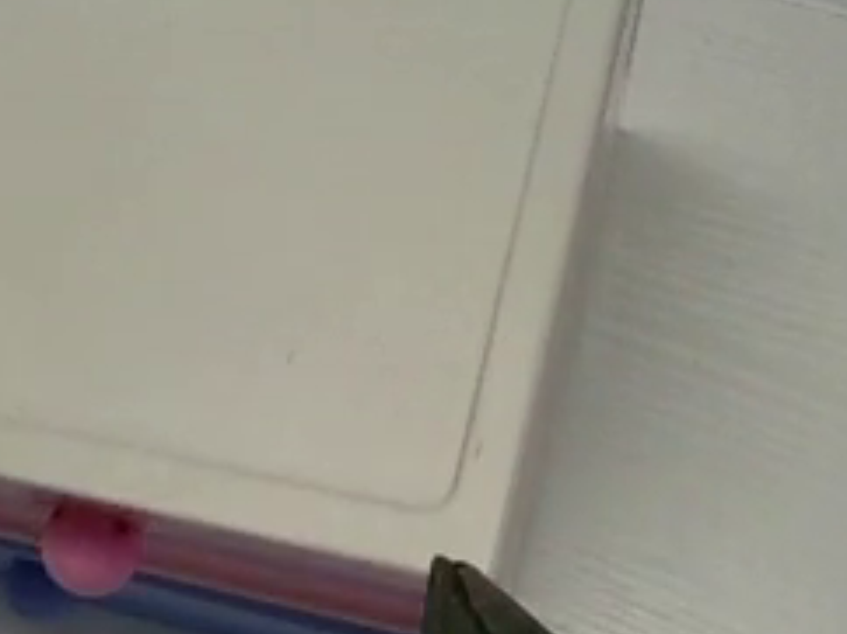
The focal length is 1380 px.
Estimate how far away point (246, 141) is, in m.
0.234
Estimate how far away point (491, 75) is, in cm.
22.9
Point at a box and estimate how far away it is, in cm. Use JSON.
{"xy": [50, 36], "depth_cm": 24.8}
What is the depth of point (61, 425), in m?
0.226
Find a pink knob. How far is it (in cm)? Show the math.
Pixel: (85, 544)
Endpoints: (40, 539), (139, 564)
Apparent span = √((139 − 40)² + (564 − 539)²) = 102 px
Physical span ≈ 1.9 cm
Distance = focal length × physical span / apparent span = 1380 × 1.9 / 102 = 25.7 cm
